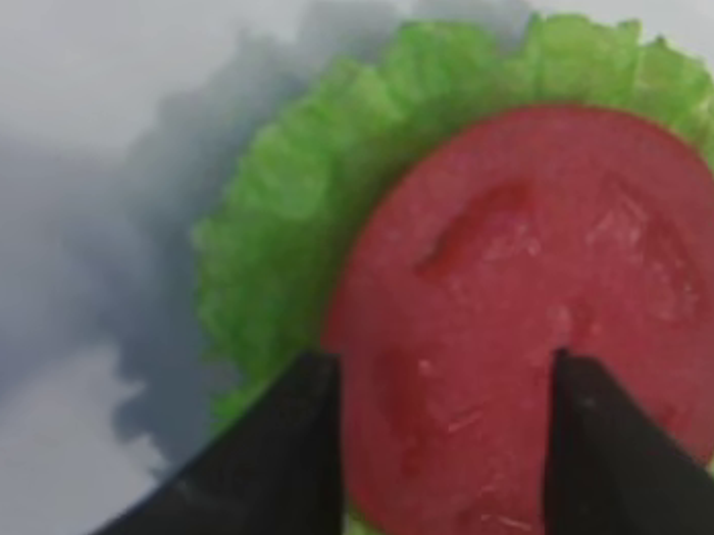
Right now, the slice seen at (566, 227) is 1.8 inches from the gripper tips.
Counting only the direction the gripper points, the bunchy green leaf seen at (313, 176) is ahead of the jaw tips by 1.8 inches.
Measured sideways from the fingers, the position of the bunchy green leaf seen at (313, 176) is 0.8 inches left.
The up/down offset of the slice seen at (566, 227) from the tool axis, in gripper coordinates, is 0.8 inches up.
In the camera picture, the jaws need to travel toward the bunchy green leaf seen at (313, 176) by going up.
